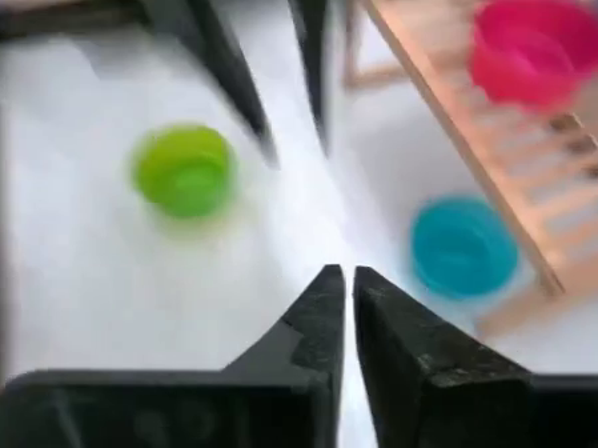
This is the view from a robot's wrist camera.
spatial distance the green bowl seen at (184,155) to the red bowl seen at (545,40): 42.9 cm
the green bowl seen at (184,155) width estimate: 12.6 cm
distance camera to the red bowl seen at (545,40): 40.3 cm
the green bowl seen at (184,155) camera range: 56.5 cm
